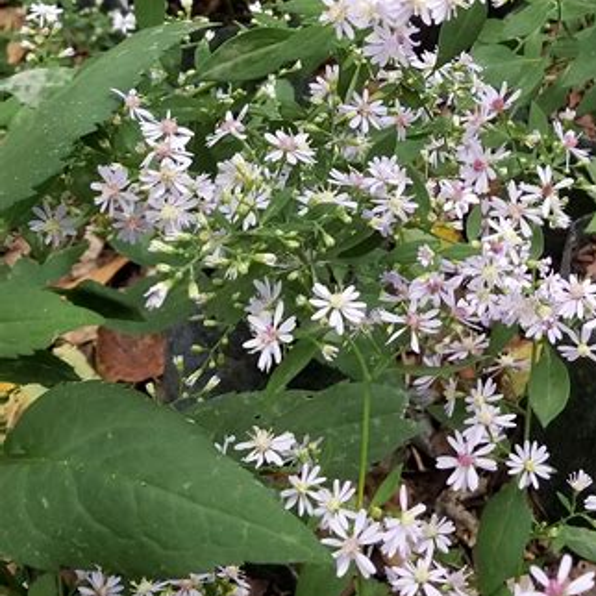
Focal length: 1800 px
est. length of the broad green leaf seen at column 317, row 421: 116 mm
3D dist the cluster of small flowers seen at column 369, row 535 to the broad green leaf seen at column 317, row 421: 105 mm
